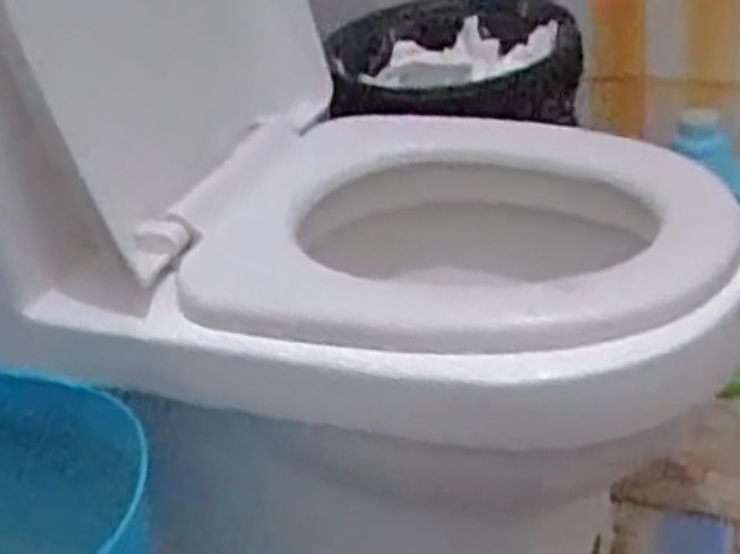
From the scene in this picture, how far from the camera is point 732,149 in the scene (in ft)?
3.724

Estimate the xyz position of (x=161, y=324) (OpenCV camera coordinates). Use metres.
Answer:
(-0.145, 0.033, 0.745)

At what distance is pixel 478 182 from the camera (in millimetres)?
901

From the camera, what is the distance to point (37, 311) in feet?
2.589

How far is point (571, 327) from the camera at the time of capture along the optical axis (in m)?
0.668

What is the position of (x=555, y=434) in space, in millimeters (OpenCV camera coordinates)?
(117, 99, 671)

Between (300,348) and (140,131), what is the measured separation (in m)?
0.405

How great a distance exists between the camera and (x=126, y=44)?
0.967 m

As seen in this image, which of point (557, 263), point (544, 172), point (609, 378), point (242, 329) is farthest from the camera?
point (557, 263)

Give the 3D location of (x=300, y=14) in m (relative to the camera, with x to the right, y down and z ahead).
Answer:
(-0.063, -0.234, 0.943)

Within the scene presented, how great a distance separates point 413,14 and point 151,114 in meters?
0.415

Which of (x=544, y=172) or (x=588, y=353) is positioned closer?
(x=588, y=353)

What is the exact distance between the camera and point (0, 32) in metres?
0.654

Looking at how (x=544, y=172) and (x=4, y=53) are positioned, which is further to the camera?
(x=544, y=172)

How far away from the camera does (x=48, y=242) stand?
2.497 ft

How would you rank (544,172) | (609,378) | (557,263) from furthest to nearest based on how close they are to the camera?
(557,263) > (544,172) > (609,378)

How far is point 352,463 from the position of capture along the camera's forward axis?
76.5cm

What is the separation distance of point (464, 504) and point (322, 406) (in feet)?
0.451

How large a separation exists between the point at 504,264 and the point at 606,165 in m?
0.185

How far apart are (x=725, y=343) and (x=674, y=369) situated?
3.9 centimetres

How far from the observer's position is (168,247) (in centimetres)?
79.9

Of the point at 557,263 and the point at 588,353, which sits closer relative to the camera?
the point at 588,353

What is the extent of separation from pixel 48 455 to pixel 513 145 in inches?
19.59
